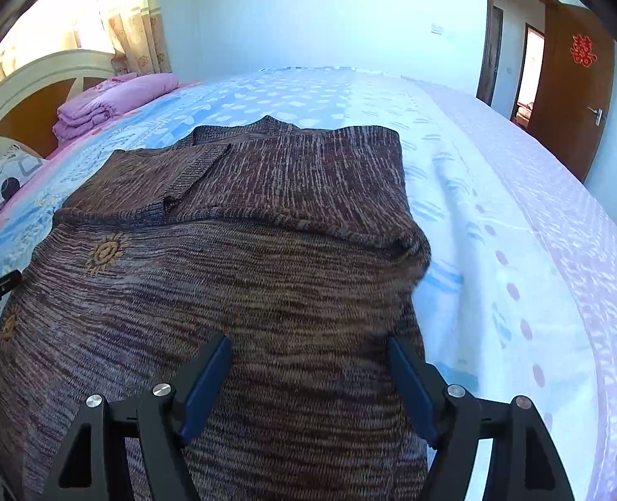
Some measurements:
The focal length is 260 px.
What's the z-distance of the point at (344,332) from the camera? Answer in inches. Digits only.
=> 4.5
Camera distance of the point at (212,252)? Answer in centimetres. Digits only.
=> 15.9
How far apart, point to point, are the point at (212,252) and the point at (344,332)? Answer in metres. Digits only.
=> 0.098
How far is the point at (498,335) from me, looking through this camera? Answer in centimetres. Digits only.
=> 11.3
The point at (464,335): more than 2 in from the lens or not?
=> yes
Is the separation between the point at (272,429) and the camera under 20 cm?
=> yes
